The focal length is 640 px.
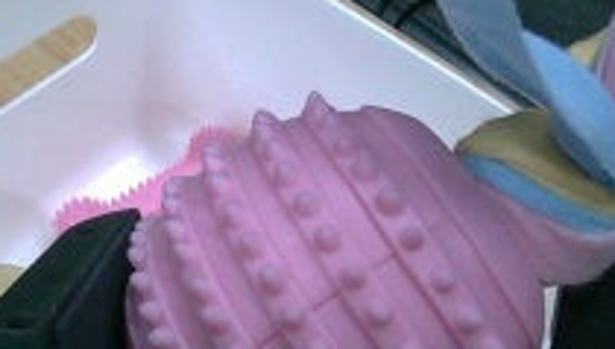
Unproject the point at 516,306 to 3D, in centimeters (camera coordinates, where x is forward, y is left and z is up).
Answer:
(6.8, -2.3, -1.4)

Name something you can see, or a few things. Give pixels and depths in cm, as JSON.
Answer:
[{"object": "pink studded ball toy", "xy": [341, 321], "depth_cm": 6.6}]

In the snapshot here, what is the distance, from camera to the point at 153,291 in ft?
0.252

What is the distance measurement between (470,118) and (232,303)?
0.702 ft

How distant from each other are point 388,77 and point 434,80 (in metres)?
0.024

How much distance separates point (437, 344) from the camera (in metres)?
0.066

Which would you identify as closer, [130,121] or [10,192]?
[10,192]

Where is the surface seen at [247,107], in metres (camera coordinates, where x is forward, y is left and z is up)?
(0.367, 0.034, 0.038)

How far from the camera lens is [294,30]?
30.7 centimetres

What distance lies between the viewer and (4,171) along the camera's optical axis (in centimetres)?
32.8

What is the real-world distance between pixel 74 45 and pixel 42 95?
14.5 cm

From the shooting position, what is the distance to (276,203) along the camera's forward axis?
2.85 inches

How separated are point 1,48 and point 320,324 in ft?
0.899

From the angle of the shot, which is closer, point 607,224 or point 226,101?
point 607,224

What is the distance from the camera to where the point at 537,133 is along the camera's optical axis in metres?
0.074

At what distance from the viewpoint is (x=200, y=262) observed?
7.3cm

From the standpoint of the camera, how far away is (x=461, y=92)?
263 millimetres

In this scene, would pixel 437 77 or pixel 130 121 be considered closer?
pixel 437 77
